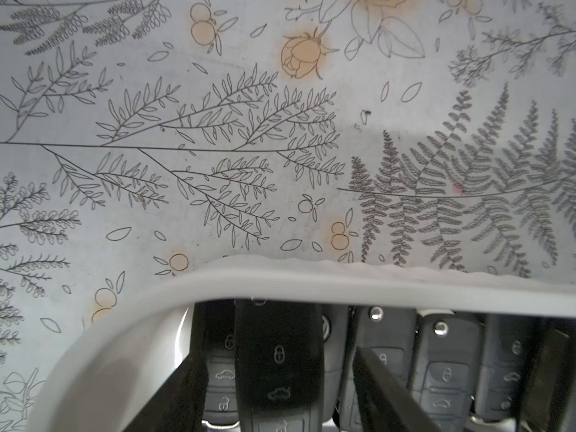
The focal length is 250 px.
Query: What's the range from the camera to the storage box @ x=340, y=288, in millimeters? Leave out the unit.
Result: 61
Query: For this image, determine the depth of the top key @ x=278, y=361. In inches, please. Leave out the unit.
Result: 3.6
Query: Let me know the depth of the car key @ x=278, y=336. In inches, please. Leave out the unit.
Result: 3.6
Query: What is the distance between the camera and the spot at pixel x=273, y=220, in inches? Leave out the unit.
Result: 4.9
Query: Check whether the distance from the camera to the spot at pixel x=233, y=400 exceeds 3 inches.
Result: Yep.
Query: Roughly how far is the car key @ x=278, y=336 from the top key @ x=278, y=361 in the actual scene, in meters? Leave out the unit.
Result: 0.008
